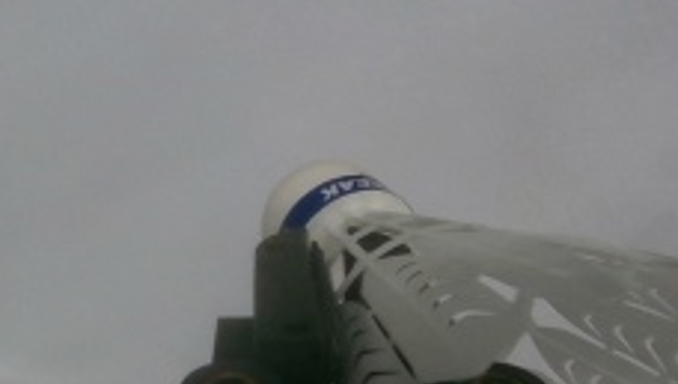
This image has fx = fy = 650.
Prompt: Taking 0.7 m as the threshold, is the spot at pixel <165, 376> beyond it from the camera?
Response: no

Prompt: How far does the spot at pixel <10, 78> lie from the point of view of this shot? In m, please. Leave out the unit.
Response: 0.327

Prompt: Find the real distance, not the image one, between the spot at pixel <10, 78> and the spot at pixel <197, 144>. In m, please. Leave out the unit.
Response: 0.104

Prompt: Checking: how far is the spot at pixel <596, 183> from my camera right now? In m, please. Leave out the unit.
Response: 0.429

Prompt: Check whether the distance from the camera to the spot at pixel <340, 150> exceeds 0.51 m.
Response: no

